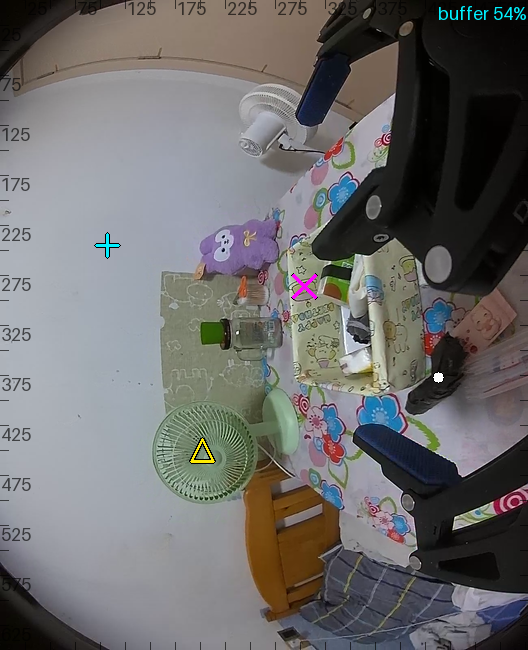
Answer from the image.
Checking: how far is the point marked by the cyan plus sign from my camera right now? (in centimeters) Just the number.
54.8
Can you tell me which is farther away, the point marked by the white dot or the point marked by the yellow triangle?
point marked by the yellow triangle
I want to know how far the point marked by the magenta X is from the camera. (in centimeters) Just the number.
36.3
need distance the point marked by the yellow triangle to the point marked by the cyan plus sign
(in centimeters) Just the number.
58.8
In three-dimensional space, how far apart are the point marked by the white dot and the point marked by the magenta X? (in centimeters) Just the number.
22.6
